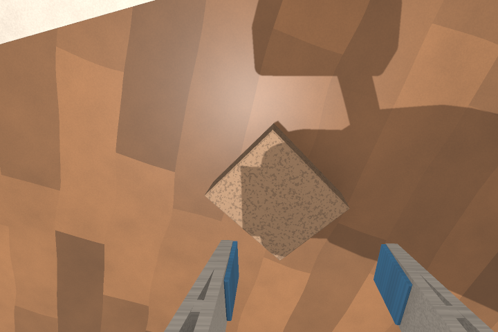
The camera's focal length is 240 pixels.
Right now, the box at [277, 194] is two inches from the gripper tips.
The along-axis distance from the fingertips to the spot at [53, 34] works out to three inches.
The spot at [212, 238] is located four inches from the end effector's fingertips.
The left/right displacement of the spot at [463, 12] relative to the tool tip is three inches to the right.
The end-effector-frame vertical offset from the gripper line to the spot at [53, 34] comes out to three inches up.
Aligning the TCP with the spot at [53, 34] requires a shift to the left.
